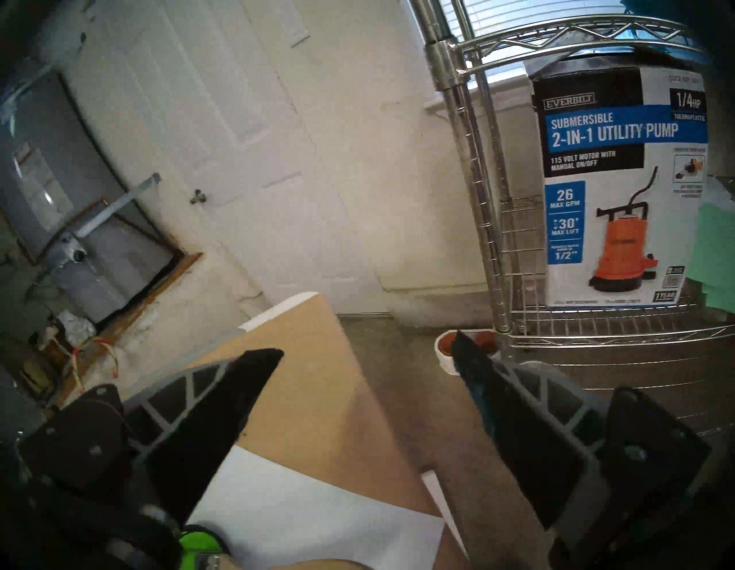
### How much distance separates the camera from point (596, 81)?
Somewhere near 206 millimetres.

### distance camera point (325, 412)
Roughly 222 millimetres.

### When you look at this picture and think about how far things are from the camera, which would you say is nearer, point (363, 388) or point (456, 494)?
Point (363, 388) is nearer the lens.

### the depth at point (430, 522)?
About 135 millimetres.

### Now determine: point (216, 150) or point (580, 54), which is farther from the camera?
The more distant is point (216, 150).

